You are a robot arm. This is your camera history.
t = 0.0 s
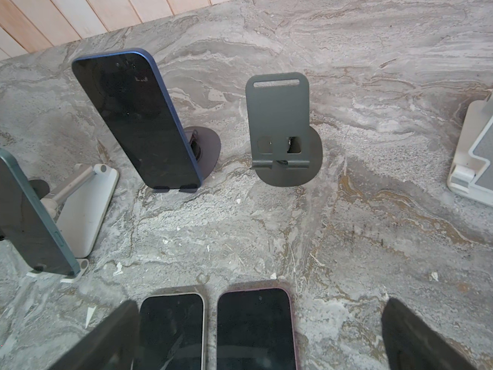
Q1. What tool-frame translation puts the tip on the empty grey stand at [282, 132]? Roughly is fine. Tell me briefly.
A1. Looks like 3 cm right, 1 cm up and 17 cm forward.

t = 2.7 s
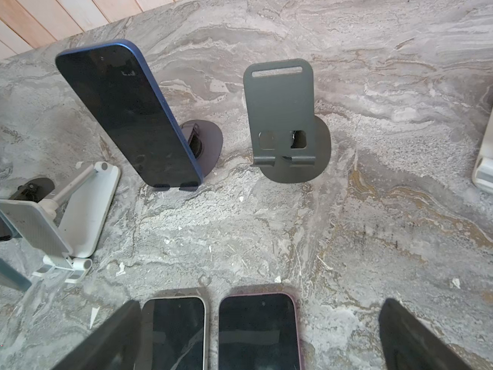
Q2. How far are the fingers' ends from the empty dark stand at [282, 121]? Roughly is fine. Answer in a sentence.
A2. That's about 15 cm.

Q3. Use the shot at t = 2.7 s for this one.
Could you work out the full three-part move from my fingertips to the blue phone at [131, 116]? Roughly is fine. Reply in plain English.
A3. 11 cm left, 3 cm up and 15 cm forward, relative to the hand.

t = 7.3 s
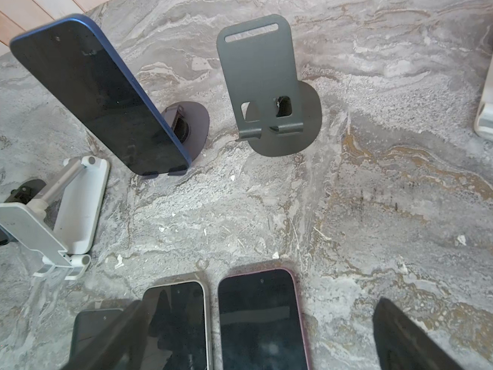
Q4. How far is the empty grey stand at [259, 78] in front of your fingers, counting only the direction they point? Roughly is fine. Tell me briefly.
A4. About 14 cm, forward only.

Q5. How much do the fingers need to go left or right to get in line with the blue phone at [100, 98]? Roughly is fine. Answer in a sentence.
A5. My estimate is 12 cm left.

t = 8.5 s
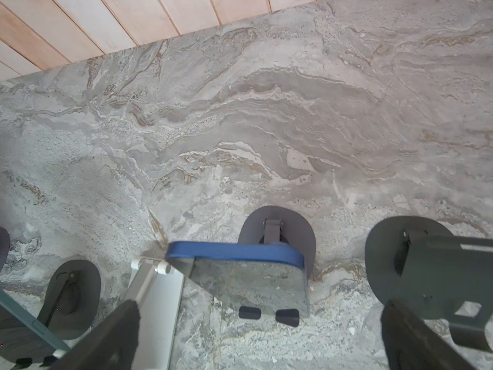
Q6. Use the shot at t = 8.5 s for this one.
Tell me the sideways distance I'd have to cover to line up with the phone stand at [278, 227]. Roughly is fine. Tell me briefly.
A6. 2 cm right, more or less.

